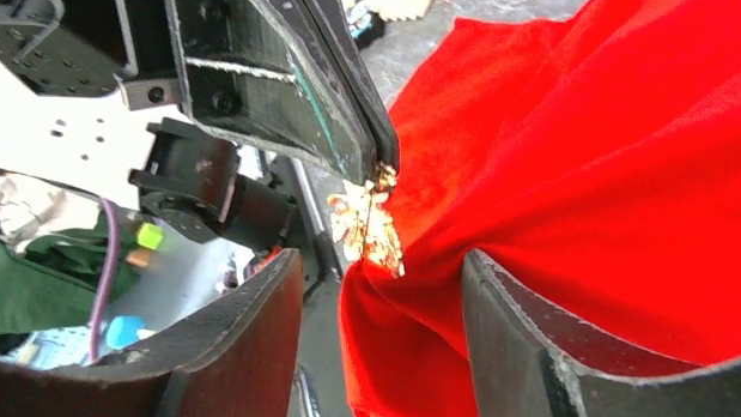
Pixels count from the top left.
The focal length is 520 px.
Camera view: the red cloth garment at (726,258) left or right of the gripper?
The red cloth garment at (726,258)? right.
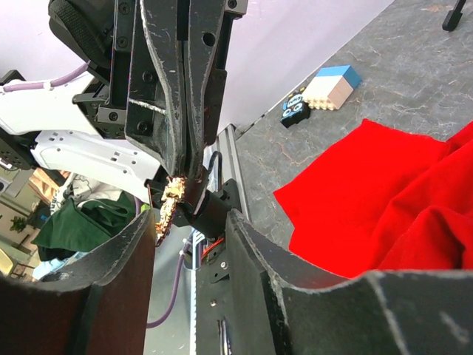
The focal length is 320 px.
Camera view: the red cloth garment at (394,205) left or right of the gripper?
The red cloth garment at (394,205)? right.
